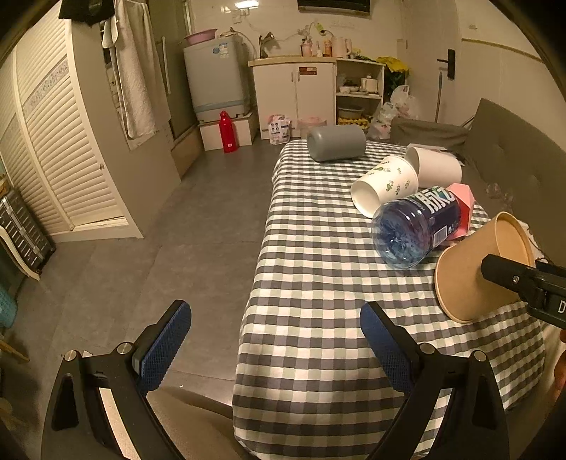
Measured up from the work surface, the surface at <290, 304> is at 0.000 m.
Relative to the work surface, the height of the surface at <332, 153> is 0.023 m.
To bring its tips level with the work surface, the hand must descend 0.058 m.
